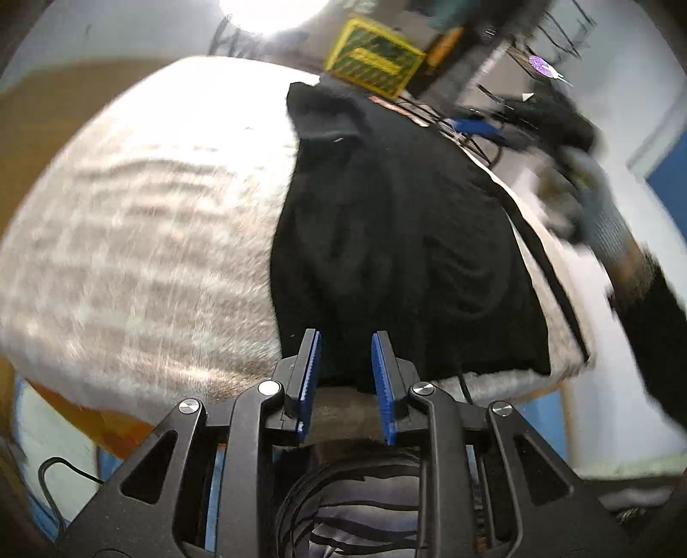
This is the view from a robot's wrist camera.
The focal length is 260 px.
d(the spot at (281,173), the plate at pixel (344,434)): no plate in view
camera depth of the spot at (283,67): 45.0 centimetres
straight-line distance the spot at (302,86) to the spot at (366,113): 12.0 centimetres
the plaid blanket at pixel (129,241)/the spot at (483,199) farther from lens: the spot at (483,199)
